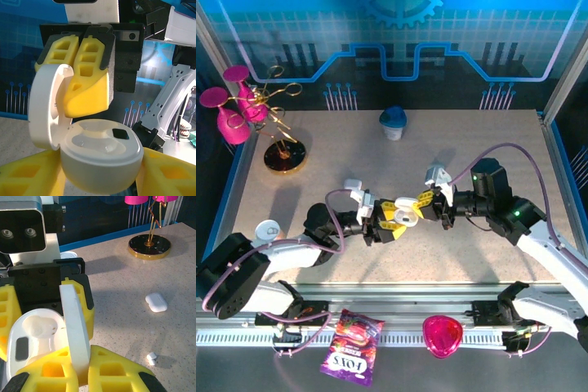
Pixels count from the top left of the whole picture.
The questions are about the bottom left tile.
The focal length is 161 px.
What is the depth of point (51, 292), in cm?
17.6
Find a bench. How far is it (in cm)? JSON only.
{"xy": [178, 269], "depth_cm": 52.4}
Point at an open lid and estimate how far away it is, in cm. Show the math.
Pixel: (73, 326)
Opposite edges: (66, 331), (86, 328)
Span in pixels = √((86 − 66)² + (331 − 328)²) = 20 px
True span ≈ 1.0 cm
Distance = focal length × true span ÷ span in pixels = 161 × 1.0 ÷ 20 = 8.1 cm
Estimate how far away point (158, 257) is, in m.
0.566
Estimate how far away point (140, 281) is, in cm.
50.9
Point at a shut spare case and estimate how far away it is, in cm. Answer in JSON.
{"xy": [156, 302], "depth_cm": 42.2}
